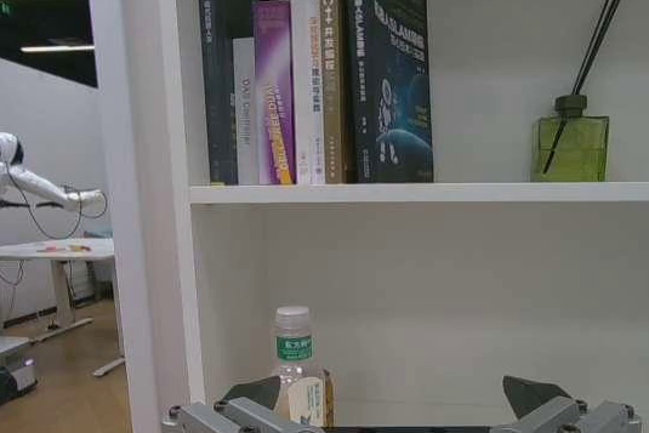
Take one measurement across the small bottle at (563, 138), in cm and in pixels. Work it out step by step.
True span ≈ 9.4 cm
Edge pixels: (534, 138), (607, 138)
Span in pixels = 607 − 534 = 73 px
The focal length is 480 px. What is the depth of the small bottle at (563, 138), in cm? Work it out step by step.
Depth = focal length × true span / span in pixels = 480 × 9.4 / 73 = 61.8 cm
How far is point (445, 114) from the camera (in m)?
0.684
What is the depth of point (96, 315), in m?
4.350
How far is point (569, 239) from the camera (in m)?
0.700
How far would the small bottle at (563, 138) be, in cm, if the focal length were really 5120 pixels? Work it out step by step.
Depth = focal length × true span / span in pixels = 5120 × 9.4 / 73 = 659.3 cm
